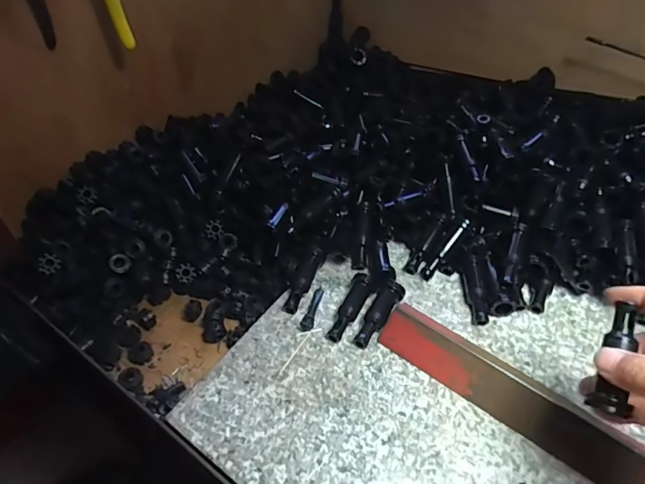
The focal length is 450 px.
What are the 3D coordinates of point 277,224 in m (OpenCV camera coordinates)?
(-0.044, -0.017, 0.437)

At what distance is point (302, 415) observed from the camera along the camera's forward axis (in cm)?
34.7

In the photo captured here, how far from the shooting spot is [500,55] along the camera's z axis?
24.73 inches

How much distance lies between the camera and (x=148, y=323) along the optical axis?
0.415m

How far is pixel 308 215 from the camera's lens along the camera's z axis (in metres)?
0.447

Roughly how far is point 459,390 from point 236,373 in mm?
182

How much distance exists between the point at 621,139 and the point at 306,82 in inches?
16.61

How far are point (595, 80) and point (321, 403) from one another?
0.531 metres

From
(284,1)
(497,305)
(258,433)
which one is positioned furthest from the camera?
(284,1)

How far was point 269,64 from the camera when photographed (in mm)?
687

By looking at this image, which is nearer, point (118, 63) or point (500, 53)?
point (118, 63)

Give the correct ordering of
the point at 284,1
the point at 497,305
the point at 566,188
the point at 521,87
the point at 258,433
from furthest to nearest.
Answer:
the point at 284,1 → the point at 521,87 → the point at 566,188 → the point at 497,305 → the point at 258,433

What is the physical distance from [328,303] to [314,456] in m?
0.134

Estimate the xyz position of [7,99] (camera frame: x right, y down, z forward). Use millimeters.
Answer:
(-270, -122, 384)

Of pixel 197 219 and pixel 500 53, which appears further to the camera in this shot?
pixel 500 53

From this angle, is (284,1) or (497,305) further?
(284,1)

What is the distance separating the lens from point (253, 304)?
0.436 metres

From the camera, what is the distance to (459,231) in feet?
1.429

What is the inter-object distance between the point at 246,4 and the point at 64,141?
0.997ft

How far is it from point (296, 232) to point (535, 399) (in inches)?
9.98

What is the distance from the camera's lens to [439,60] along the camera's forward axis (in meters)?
0.680

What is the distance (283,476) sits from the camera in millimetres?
318

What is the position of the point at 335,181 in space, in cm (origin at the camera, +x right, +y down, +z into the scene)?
(1.3, -6.2, 45.9)
